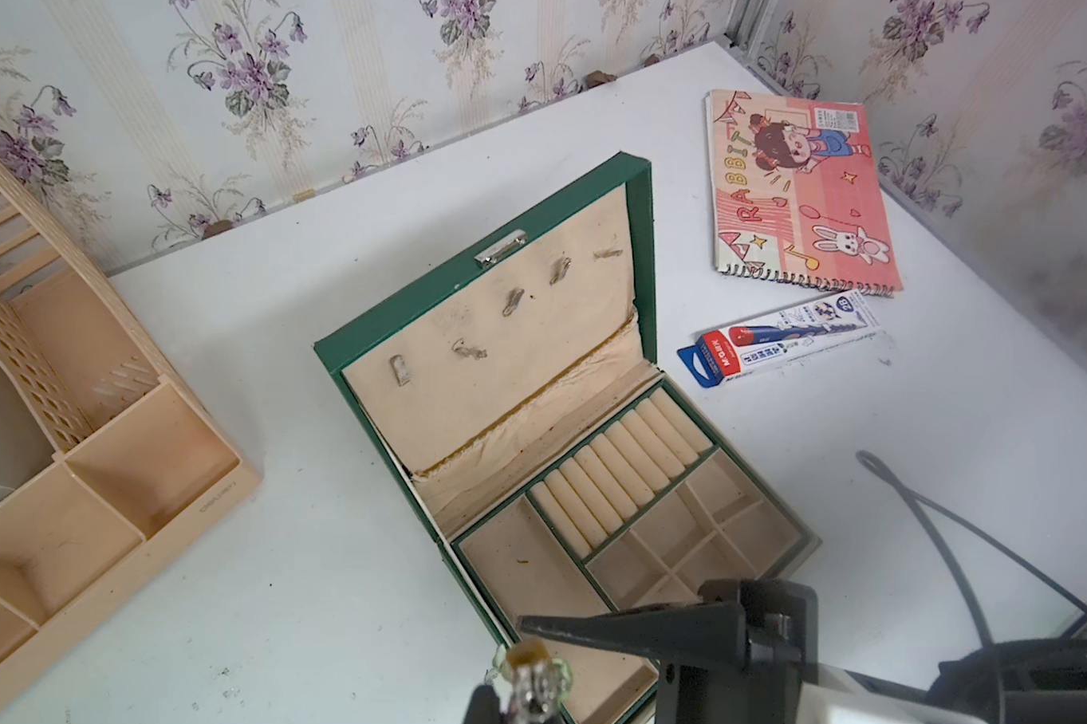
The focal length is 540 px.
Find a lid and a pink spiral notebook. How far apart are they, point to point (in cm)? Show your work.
Lid: at (462, 345), depth ≈ 34.4 cm
Pink spiral notebook: at (803, 229), depth ≈ 59.1 cm
Difference in the image plane ≈ 38.0 cm
Depth difference = 59.1 - 34.4 = 24.7 cm
Distance = sqrt(difference in the image plane^2 + depth difference^2) = sqrt(38.0^2 + 24.7^2) = 45.3 cm
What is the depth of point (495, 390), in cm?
38.2
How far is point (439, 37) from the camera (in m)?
0.587
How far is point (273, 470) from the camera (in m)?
0.469
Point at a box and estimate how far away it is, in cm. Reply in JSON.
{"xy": [584, 498], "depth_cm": 41.1}
